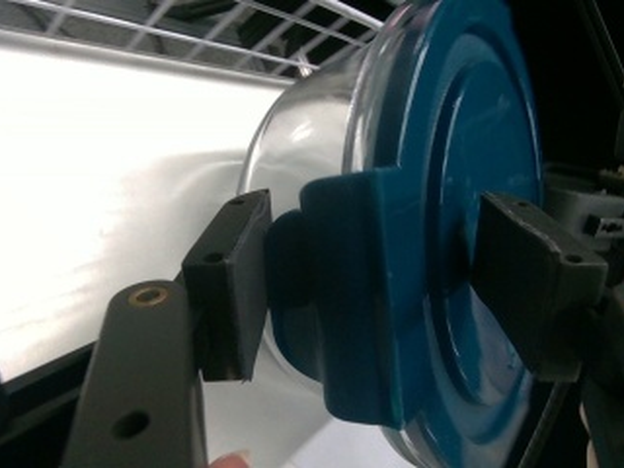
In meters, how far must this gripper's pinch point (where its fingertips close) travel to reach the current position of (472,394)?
0.062

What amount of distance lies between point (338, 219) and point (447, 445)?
6.5cm

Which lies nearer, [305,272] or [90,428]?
[90,428]

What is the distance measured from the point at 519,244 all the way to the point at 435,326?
0.030m

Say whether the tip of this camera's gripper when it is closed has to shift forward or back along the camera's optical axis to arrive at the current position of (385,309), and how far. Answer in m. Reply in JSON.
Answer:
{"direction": "back", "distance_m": 0.023}

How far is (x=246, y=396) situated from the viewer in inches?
14.28

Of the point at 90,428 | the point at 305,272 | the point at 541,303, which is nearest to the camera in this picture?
the point at 90,428

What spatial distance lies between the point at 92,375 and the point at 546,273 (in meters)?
0.074

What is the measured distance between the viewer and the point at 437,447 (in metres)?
0.100

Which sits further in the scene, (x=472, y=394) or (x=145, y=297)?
(x=472, y=394)

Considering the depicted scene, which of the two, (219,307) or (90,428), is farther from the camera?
(219,307)

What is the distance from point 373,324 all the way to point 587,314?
39mm

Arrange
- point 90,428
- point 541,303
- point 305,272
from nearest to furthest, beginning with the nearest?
point 90,428, point 541,303, point 305,272

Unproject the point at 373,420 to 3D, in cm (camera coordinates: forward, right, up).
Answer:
(9.1, 1.3, -4.1)

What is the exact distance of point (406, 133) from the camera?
88 millimetres

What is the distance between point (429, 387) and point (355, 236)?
44 mm

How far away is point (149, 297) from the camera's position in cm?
7.6

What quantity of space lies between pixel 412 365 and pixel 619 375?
40mm

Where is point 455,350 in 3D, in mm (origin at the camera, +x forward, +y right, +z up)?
(108, 37, -30)

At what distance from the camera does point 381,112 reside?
0.093m

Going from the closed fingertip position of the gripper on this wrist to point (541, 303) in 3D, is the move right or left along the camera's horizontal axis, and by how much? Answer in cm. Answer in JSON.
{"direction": "right", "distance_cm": 2.9}

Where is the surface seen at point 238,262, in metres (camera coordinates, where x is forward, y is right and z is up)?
(0.080, -0.013, -0.005)

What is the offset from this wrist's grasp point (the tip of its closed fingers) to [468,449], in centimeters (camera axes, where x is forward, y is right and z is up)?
(0.7, 3.0, -6.5)

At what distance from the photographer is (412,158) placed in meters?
0.090

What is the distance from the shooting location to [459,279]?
0.111 meters

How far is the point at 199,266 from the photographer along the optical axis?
0.255ft

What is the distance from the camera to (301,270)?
100 millimetres
